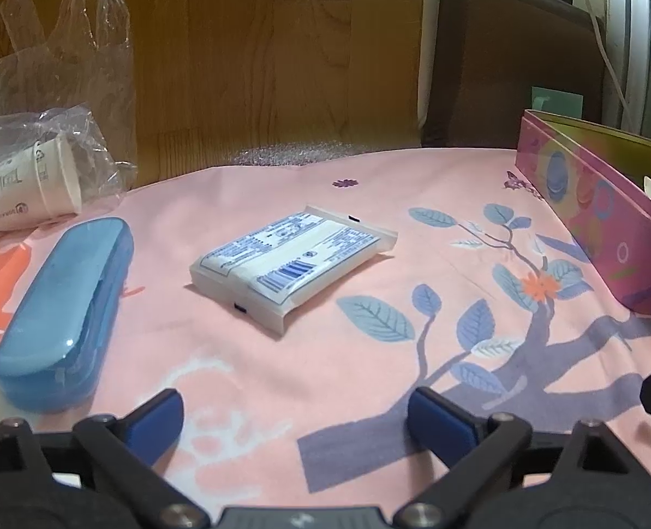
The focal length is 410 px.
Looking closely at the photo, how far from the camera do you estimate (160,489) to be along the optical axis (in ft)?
0.20

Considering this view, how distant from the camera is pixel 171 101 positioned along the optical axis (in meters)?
0.41

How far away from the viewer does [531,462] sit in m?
0.08

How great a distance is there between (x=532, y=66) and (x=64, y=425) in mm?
652

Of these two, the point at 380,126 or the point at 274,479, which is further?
the point at 380,126

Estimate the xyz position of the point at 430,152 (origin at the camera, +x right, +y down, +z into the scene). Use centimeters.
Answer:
(12.7, -13.5, 46.5)

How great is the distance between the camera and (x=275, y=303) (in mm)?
195

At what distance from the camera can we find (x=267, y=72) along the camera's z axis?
16.79 inches

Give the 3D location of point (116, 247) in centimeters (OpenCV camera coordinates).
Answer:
(-12.4, -1.2, 21.9)

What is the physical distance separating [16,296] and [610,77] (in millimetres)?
887

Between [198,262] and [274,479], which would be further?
[198,262]

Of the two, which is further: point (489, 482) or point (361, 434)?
point (361, 434)

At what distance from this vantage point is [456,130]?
526 mm

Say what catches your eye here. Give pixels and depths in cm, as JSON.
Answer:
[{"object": "blue case", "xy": [65, 314], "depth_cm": 15.7}]

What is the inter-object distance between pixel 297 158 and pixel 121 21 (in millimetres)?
271

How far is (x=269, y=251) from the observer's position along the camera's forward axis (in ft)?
0.78

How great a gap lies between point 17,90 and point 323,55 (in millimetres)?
355

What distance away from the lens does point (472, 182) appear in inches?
15.19
